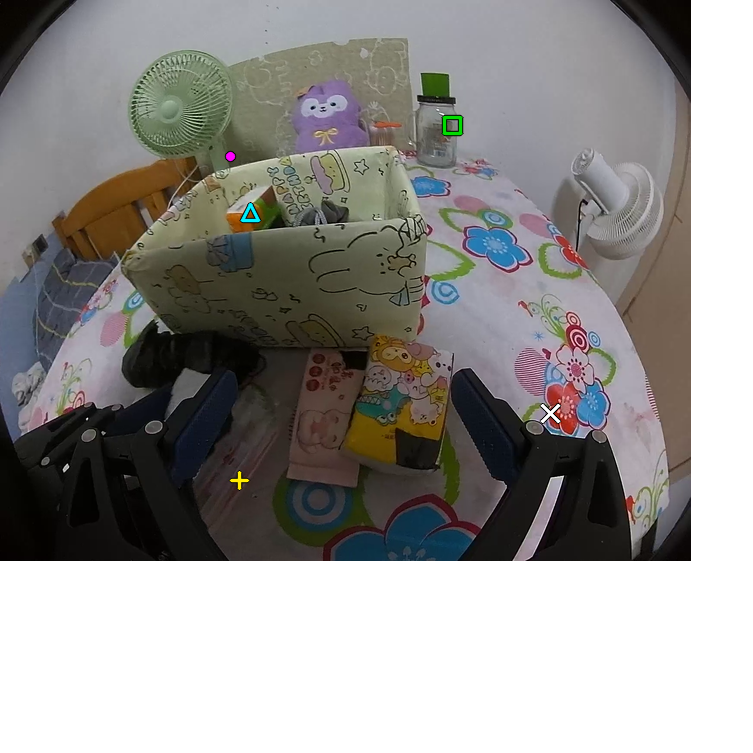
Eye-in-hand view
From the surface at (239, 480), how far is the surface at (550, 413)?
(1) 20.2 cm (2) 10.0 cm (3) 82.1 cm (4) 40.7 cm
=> 1
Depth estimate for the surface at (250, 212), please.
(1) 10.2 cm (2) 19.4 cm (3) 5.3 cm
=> 2
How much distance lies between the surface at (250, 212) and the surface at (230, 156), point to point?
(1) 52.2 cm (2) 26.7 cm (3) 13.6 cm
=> 1
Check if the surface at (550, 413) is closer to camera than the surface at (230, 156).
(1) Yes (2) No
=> 1
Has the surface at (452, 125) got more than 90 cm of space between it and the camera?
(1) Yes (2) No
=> 2
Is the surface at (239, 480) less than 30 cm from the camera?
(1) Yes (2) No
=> 1
